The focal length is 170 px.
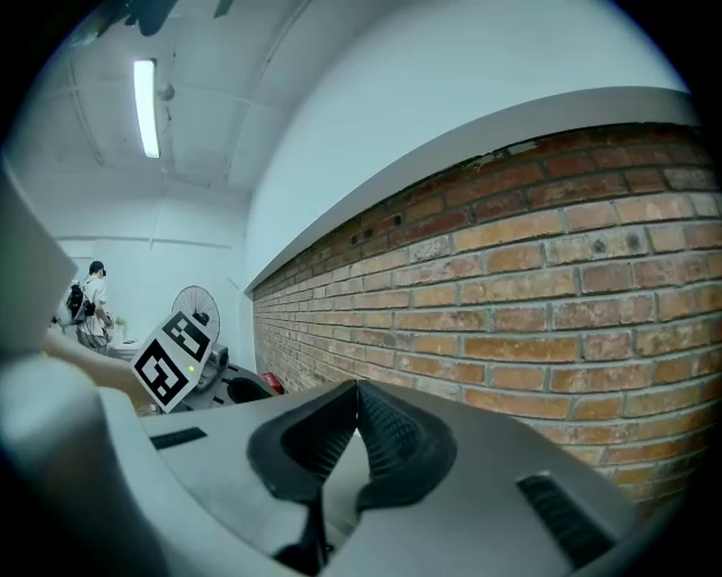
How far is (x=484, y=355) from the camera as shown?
0.955 feet

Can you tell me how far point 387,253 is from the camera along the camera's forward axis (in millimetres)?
494

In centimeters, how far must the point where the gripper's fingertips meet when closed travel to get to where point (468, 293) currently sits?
32.5

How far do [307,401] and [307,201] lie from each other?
2.264ft

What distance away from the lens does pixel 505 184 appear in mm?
259

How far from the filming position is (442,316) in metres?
0.366

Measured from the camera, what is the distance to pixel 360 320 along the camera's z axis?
563mm

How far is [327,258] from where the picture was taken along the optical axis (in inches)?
28.88

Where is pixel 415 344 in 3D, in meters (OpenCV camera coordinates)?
(0.138, 0.138, 0.412)

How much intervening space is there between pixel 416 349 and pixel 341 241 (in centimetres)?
48.6

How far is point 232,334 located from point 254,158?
2.383 m

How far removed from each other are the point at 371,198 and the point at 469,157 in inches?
10.49

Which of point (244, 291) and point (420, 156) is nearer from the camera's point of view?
point (420, 156)

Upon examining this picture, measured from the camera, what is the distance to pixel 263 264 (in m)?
1.105

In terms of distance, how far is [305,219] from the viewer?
0.608 metres

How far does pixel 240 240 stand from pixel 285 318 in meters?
1.924

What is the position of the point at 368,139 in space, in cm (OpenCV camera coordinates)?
(1.8, -40.5, 36.7)

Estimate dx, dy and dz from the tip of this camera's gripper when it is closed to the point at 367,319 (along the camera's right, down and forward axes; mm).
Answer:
(25, 41, 433)

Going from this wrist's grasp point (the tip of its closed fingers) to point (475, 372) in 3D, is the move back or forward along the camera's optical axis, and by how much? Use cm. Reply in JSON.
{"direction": "forward", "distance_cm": 19.3}

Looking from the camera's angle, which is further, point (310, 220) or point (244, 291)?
point (244, 291)

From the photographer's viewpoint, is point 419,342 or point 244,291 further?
point 244,291

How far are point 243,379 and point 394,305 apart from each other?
1.260 feet

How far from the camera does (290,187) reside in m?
0.792

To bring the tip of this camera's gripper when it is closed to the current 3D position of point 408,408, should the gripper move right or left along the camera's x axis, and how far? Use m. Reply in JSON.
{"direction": "right", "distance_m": 0.030}

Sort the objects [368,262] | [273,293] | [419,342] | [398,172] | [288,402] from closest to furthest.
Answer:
1. [288,402]
2. [398,172]
3. [419,342]
4. [368,262]
5. [273,293]

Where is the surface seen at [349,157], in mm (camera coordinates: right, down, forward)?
(-36, -389, 422)

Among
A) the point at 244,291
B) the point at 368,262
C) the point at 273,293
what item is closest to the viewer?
the point at 368,262
